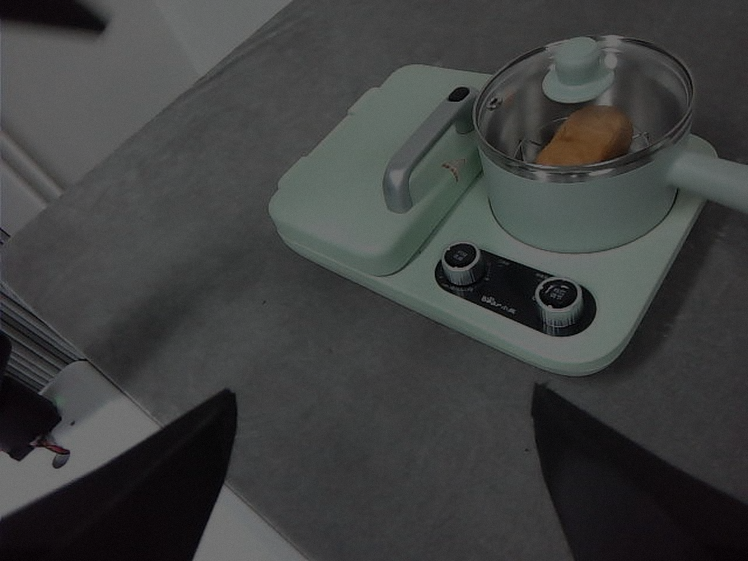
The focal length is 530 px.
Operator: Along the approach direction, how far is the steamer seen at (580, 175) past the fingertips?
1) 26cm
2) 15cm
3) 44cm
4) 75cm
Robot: 1
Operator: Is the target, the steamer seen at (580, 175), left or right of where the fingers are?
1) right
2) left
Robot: 1
